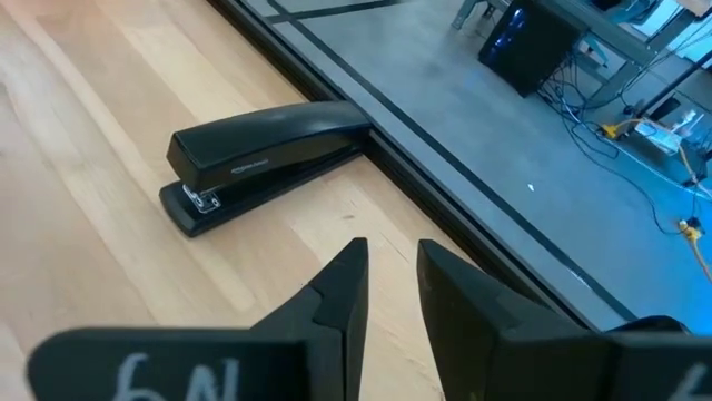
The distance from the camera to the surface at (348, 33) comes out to 224 cm.
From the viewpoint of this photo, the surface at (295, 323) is 6 cm away.
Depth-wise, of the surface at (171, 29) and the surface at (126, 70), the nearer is the surface at (126, 70).
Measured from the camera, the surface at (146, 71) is 28 cm away.
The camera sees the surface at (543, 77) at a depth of 240 cm.
